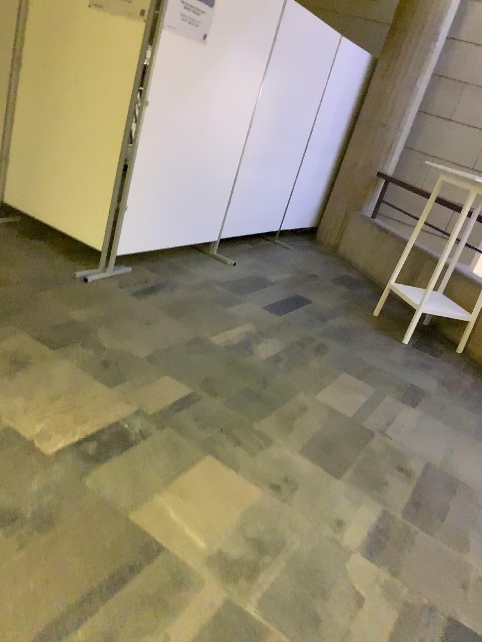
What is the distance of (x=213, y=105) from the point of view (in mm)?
3527

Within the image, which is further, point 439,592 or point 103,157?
point 103,157

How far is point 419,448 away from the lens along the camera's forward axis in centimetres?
251

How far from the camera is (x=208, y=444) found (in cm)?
209

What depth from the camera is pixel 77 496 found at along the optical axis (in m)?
1.65

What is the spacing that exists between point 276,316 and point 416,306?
109 cm

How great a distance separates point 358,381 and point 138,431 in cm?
144

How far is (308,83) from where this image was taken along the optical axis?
180 inches

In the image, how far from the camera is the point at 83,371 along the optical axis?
90.4 inches

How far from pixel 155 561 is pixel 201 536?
0.18 m

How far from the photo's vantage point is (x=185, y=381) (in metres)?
2.47

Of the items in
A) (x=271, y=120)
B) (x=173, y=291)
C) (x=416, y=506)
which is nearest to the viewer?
(x=416, y=506)

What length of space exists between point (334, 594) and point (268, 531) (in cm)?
27

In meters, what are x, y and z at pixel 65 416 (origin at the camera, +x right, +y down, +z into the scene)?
(-0.65, 0.38, 1.99)

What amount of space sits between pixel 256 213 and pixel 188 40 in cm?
190

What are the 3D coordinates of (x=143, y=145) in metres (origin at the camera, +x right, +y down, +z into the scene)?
(-0.56, -0.97, 3.08)

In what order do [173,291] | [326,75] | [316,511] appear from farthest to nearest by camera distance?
1. [326,75]
2. [173,291]
3. [316,511]

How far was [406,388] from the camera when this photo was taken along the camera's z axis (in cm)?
310

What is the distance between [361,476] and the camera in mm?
2168

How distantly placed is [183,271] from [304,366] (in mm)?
1293

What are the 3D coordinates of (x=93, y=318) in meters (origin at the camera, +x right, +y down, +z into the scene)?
(-0.77, 0.02, 2.77)

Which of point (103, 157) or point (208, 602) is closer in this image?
point (208, 602)

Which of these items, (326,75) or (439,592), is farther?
(326,75)
